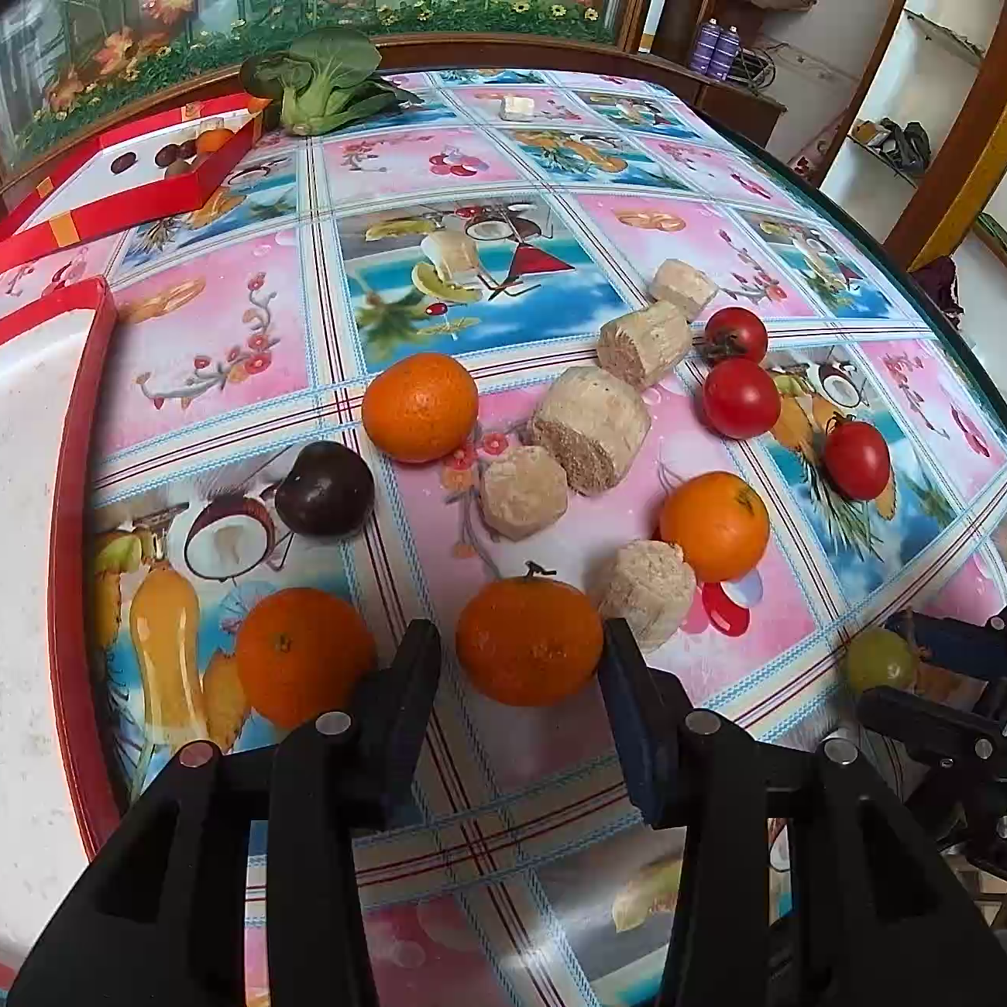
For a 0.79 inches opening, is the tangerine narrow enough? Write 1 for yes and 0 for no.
0

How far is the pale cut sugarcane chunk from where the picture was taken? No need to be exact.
5 inches or so.

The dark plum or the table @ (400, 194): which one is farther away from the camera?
My answer is the table.

